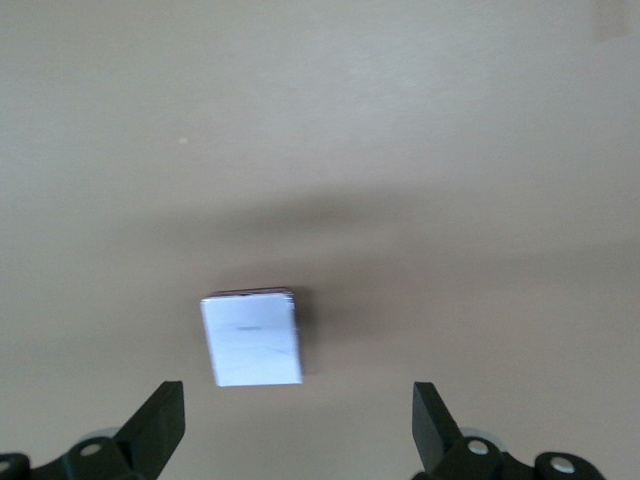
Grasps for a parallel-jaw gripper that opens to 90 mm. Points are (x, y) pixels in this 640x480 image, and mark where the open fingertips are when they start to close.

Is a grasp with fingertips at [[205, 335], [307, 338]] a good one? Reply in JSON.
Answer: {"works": true}

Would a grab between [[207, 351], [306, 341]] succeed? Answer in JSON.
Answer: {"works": true}

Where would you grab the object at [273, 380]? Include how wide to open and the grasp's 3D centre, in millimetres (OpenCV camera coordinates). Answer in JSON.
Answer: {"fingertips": [[204, 340], [306, 331]], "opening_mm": 90, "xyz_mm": [-59, 80, 337]}

